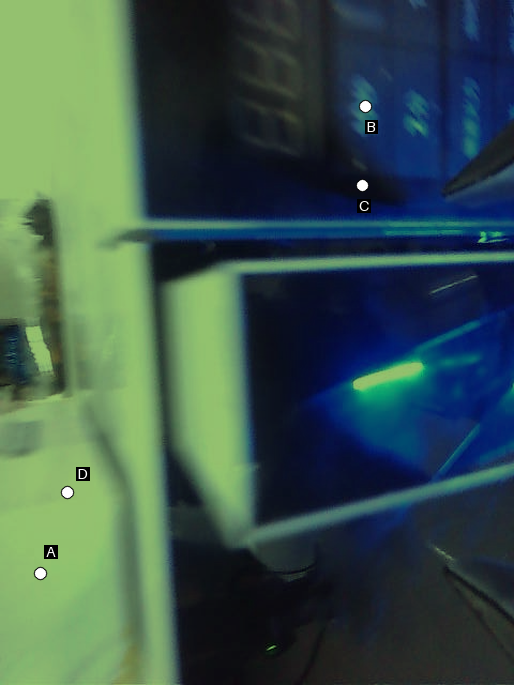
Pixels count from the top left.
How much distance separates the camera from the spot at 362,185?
4.0 inches

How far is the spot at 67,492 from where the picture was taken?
4.0 inches

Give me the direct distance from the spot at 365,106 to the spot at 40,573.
4.4 inches

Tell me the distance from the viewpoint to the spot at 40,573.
3.5 inches

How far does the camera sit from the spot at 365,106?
4.0 inches

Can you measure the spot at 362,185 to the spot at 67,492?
3.5 inches

